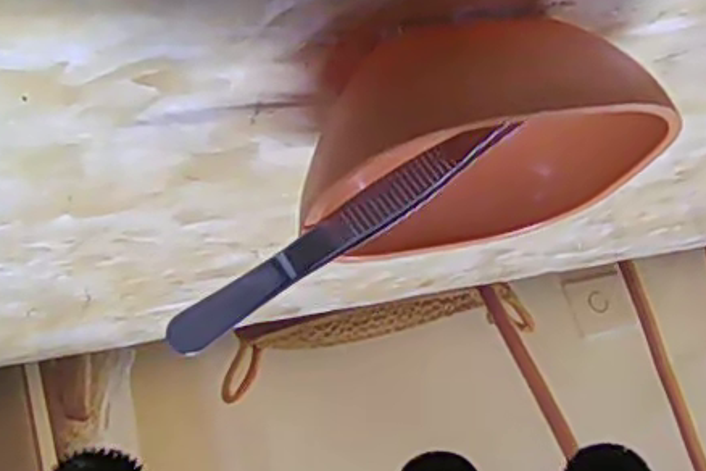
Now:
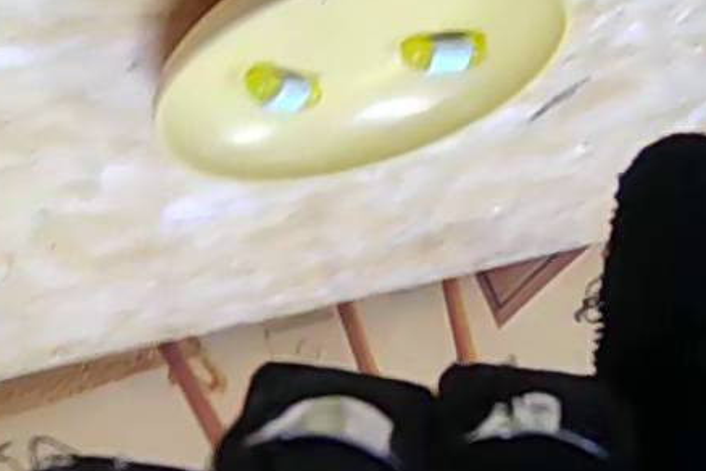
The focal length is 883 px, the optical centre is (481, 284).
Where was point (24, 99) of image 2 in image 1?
[648, 58]
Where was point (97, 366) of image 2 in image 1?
[433, 302]
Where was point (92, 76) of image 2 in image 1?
[697, 41]
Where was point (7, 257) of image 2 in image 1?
hidden
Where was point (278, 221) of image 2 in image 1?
[673, 175]
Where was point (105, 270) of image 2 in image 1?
hidden
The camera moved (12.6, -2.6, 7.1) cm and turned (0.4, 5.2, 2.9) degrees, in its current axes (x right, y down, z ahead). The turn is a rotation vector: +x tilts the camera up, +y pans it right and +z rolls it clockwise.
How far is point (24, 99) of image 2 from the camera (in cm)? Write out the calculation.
Match in image 1: (648, 58)
Lens distortion: small
Corrected for the turn = (648, 58) rotated by (-0.4, -5.2, -2.9) degrees = (555, 61)
Disparity in x = 555 - 24 = 531 px
Pixels from centre = 555 - 481 = 74 px
Depth = (focal length * move right - pixels from centre * move ahead) / disparity = (883 * 12.6 - 74 * 7.1) / 531 = (11125.8 - 525.4) / 531 = 10600.4 / 531 = 20.0 cm
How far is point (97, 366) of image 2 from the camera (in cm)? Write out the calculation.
Match in image 1: (433, 302)
Lens distortion: small
Corrected for the turn = (433, 302) rotated by (-0.4, -5.2, -2.9) degrees = (353, 313)
Disparity in x = 353 - 97 = 256 px
Pixels from centre = 353 - 481 = -128 px
Depth = (focal length * move right - pixels from centre * move ahead) / disparity = (883 * 12.6 - (-128) * 7.1) / 256 = (11125.8 - (-908.8)) / 256 = 12034.6 / 256 = 47.0 cm
